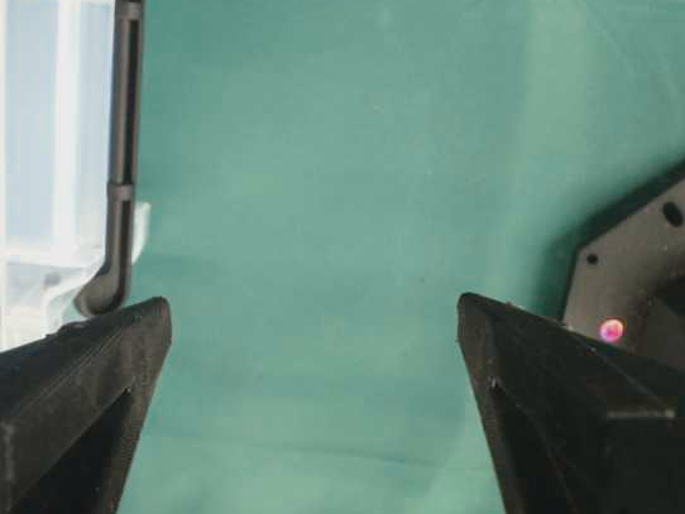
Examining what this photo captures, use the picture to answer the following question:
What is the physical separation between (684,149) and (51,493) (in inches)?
13.20

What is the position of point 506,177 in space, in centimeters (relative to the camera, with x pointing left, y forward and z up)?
(-7.5, 38.2, 3.7)

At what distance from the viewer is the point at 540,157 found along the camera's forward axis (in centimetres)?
38.0

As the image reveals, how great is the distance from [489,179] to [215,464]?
0.665ft

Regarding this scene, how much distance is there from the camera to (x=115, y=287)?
0.297 metres

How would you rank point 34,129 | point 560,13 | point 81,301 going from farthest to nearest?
point 560,13 > point 81,301 > point 34,129

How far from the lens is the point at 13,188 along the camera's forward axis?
22.1 centimetres

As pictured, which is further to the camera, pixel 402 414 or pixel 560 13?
pixel 402 414

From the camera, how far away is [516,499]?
128mm

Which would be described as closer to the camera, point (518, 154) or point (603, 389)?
point (603, 389)

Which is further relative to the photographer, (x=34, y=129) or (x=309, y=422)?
(x=309, y=422)

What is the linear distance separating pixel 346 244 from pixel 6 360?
0.937 feet

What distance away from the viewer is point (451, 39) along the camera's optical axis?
0.363 metres

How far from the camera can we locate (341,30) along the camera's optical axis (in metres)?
0.362

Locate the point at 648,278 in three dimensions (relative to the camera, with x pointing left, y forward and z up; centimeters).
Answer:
(-13.8, 37.4, -1.0)

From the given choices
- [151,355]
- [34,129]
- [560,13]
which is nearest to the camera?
[151,355]

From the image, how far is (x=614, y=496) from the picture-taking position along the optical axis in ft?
0.306

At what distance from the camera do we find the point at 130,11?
265 millimetres

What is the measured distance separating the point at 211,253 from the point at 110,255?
0.104 meters

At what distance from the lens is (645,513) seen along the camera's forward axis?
0.086 metres

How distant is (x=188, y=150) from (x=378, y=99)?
89mm

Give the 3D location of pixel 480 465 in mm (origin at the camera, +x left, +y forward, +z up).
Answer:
(-73, 430, -110)

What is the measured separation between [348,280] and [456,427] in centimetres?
9.8
